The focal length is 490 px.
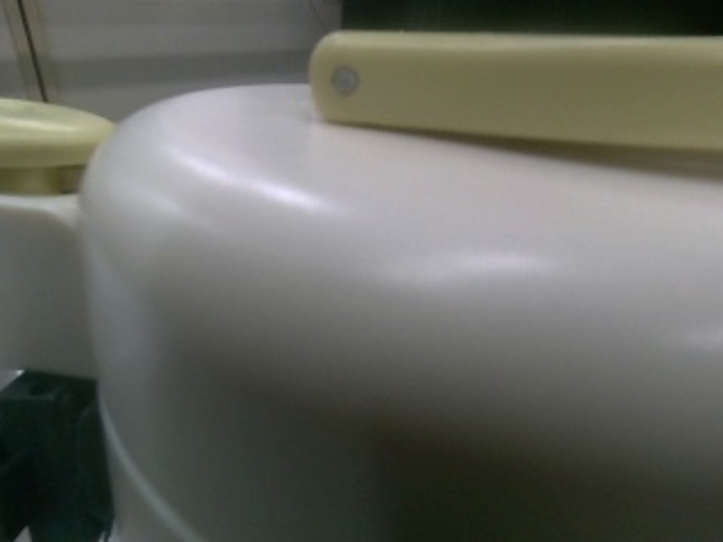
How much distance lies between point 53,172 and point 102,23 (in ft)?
4.73

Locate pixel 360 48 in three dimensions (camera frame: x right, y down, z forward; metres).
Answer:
(0.000, -0.029, 0.063)

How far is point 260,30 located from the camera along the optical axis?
138.5 cm

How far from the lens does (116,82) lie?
51.25 inches

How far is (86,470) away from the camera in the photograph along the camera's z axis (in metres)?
0.07

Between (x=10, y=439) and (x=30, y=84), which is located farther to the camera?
(x=30, y=84)

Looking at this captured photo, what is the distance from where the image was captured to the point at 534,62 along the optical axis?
2.24 inches

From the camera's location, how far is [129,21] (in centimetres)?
125.4

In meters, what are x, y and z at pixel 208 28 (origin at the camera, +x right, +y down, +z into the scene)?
(-0.420, -0.669, 1.341)

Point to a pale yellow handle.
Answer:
(581, 91)

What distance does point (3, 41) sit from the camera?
1110 mm

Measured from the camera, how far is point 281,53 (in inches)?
56.31

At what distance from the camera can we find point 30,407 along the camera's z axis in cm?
6.7

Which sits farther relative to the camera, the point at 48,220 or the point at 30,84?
the point at 30,84

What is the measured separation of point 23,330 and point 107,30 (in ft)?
4.76

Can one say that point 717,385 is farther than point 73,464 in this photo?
No

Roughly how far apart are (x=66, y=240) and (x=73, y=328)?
0.042 feet

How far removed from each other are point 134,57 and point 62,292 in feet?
4.82
